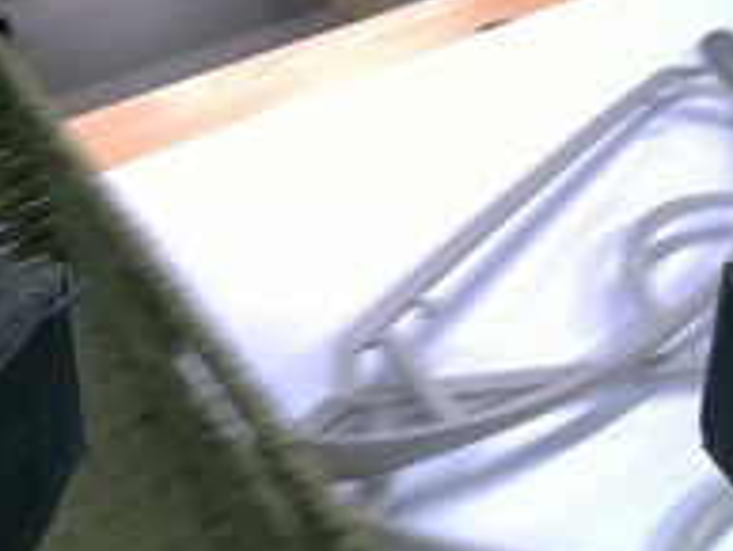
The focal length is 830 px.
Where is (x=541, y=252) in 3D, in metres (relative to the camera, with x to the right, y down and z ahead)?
(0.083, -0.011, 0.404)

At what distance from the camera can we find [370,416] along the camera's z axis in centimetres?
31.5

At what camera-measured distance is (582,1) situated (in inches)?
23.79

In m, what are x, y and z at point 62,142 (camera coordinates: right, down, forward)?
(-0.097, -0.043, 0.257)

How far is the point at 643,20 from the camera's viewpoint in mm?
582

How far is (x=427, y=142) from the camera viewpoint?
1.544 feet

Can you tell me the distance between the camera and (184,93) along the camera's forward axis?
53.8 cm

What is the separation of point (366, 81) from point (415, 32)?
0.103 m

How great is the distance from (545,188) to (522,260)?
3.6cm

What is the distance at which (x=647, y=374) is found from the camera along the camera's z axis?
1.131ft

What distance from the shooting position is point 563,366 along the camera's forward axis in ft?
1.130

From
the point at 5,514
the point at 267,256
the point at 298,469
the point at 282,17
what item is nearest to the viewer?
the point at 5,514

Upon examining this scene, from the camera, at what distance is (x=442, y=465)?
0.313 meters

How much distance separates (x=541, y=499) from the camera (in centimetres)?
30.4

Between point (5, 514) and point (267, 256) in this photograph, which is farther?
point (267, 256)

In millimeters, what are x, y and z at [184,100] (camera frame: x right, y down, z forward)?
(-119, -114, 529)

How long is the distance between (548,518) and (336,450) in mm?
83

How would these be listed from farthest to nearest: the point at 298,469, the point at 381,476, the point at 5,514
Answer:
the point at 381,476 → the point at 298,469 → the point at 5,514

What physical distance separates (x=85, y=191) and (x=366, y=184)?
21.3cm

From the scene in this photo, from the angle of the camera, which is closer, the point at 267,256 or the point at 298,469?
the point at 298,469

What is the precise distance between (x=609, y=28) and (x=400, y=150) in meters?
0.210

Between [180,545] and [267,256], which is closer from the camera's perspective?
[180,545]

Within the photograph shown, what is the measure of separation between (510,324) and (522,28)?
0.935ft
